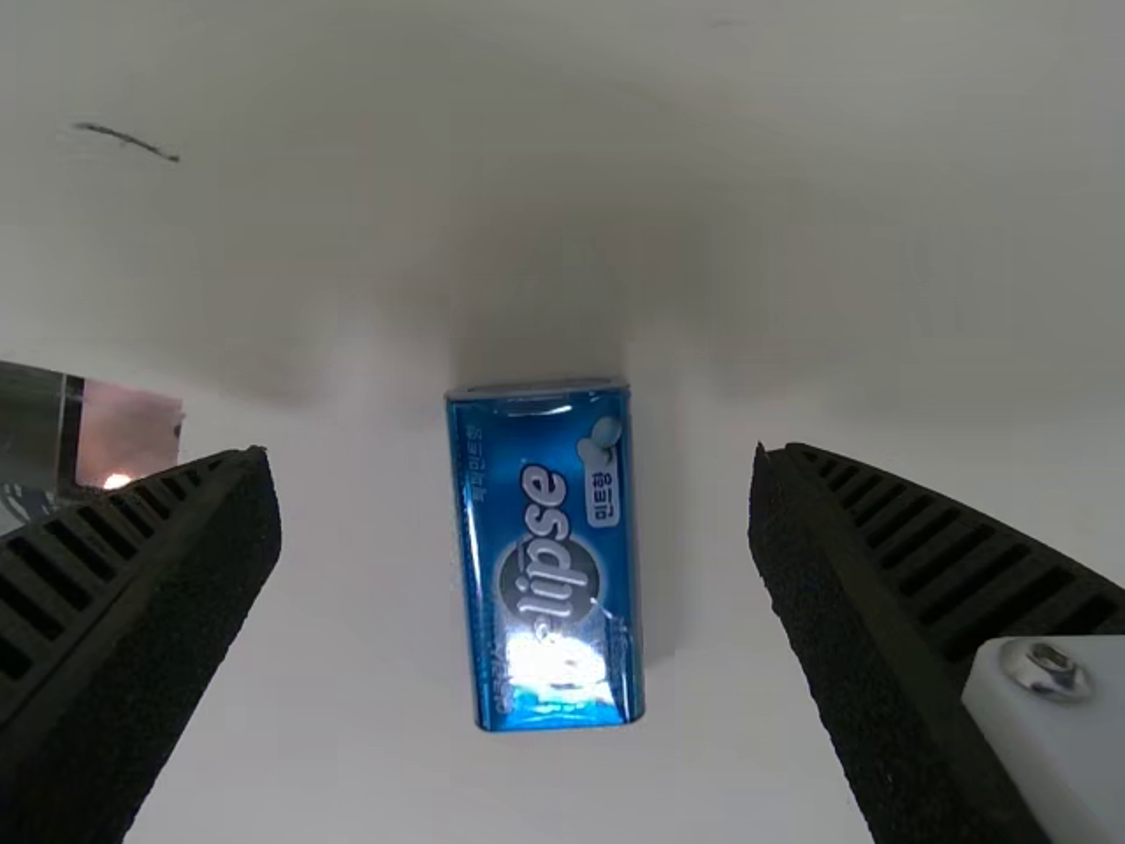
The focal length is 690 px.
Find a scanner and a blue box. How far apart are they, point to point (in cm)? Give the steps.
Scanner: at (127, 438), depth ~ 16.5 cm
Blue box: at (549, 561), depth ~ 14.7 cm
Difference across the image ~ 10.5 cm
Depth difference = 16.5 - 14.7 = 1.8 cm
Distance = sqrt(difference across the image**2 + depth difference**2) = sqrt(10.5**2 + 1.8**2) = 10.7 cm
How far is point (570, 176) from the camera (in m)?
0.158
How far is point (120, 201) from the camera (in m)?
0.157
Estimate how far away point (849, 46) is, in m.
0.155
